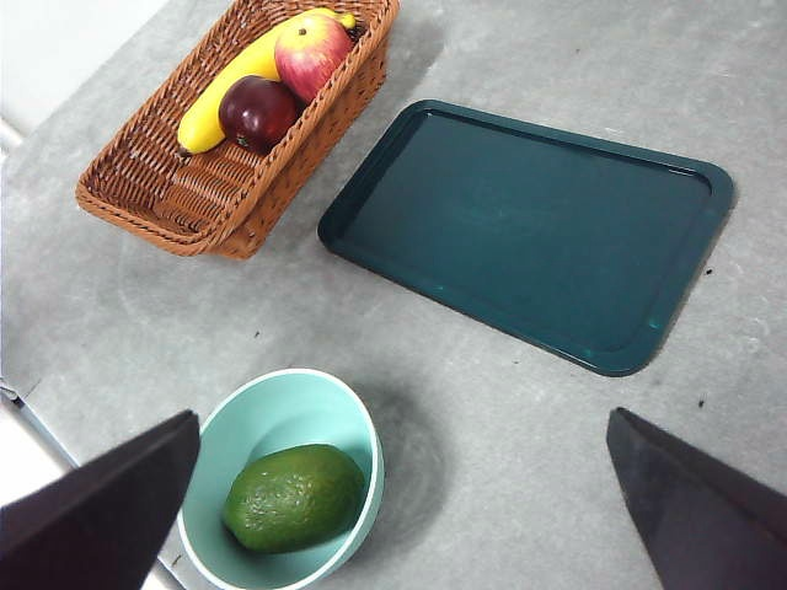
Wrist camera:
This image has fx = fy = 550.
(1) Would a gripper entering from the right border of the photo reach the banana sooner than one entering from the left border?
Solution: no
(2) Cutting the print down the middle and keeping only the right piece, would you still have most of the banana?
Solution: no
